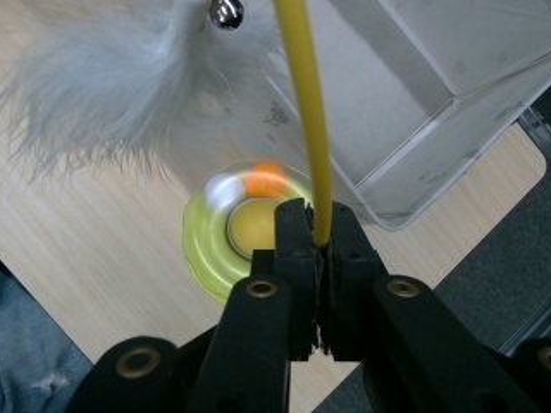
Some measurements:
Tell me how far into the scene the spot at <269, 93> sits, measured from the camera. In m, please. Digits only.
0.266

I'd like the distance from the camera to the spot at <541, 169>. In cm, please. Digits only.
50.9

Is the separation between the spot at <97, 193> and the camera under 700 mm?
yep

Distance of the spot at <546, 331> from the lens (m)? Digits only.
1.177

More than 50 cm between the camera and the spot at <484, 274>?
yep

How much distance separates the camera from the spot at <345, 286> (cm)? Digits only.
7.9

